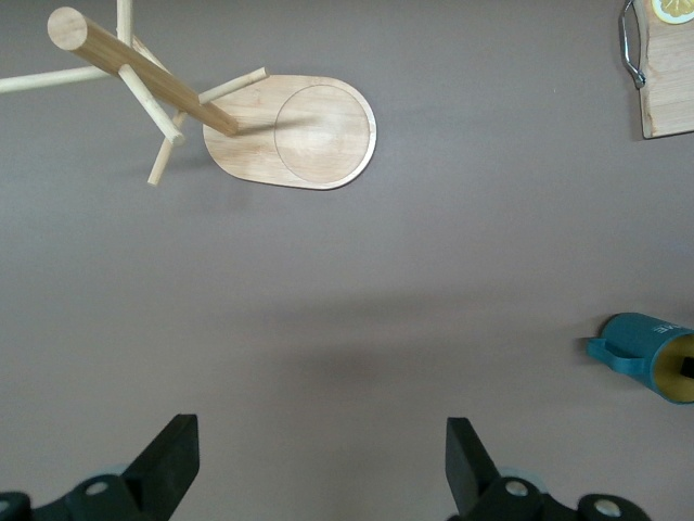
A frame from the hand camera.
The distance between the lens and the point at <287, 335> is 561 mm.
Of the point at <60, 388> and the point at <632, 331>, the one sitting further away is the point at <60, 388>.
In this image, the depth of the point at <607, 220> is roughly 520 mm.
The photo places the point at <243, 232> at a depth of 547 mm.
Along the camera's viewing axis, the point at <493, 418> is 559 mm out.
